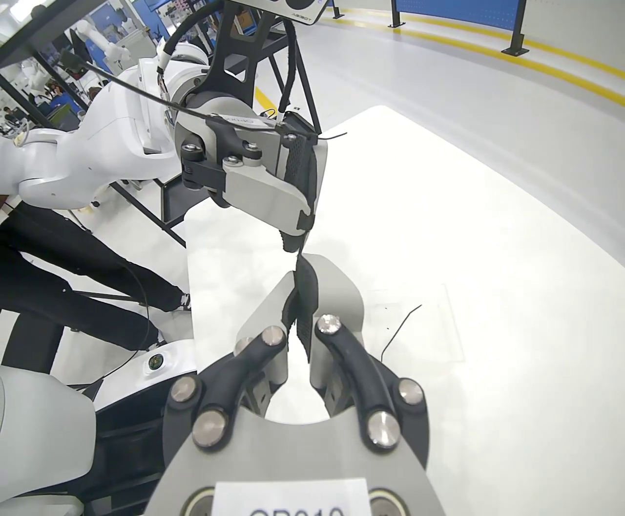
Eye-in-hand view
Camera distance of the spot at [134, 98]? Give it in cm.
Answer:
24.5
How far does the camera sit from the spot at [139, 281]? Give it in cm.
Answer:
91.0
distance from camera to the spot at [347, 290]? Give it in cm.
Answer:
9.0
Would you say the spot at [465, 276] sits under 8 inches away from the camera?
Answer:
No.
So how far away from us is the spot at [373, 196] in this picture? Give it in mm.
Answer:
434
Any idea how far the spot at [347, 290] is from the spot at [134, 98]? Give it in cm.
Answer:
31.0
